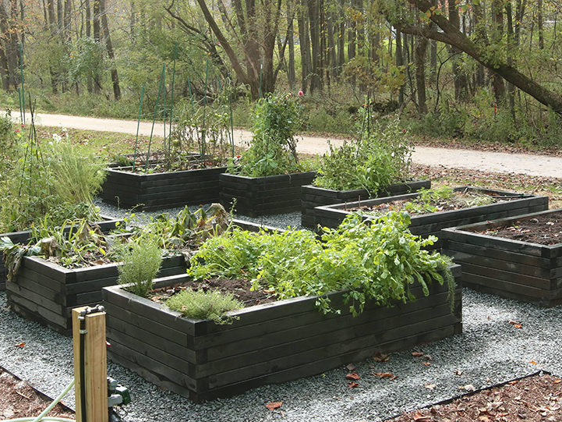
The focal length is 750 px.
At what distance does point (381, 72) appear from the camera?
17220mm

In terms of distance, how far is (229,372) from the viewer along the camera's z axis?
12.2 ft

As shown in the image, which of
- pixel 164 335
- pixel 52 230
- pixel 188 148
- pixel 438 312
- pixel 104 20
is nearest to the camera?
pixel 164 335

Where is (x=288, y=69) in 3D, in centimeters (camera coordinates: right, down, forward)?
(29, -529, 2805)

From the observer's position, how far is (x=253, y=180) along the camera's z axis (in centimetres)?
845

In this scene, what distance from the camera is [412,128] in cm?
1579

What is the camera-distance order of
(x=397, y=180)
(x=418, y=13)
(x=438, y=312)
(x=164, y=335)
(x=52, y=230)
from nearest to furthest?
1. (x=164, y=335)
2. (x=438, y=312)
3. (x=52, y=230)
4. (x=397, y=180)
5. (x=418, y=13)

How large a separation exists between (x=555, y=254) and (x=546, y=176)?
18.9ft

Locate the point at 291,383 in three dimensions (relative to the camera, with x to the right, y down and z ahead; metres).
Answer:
(0.05, 0.90, 3.90)

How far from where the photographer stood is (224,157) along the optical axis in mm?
9836

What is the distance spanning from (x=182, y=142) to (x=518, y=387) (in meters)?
6.64

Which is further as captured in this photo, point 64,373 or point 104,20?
point 104,20

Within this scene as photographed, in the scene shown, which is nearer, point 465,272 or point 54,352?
point 54,352

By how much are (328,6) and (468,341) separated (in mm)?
15900

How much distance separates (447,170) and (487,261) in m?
5.95

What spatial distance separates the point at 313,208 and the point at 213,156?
2730 millimetres

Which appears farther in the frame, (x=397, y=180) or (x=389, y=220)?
(x=397, y=180)

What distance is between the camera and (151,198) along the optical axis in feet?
29.1

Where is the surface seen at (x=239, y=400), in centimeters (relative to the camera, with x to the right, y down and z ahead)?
(-20, 93, 370)

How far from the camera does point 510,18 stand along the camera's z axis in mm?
15198

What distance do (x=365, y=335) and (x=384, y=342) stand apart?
16 centimetres

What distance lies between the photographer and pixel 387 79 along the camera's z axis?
17.0m

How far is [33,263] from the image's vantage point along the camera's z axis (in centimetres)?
484
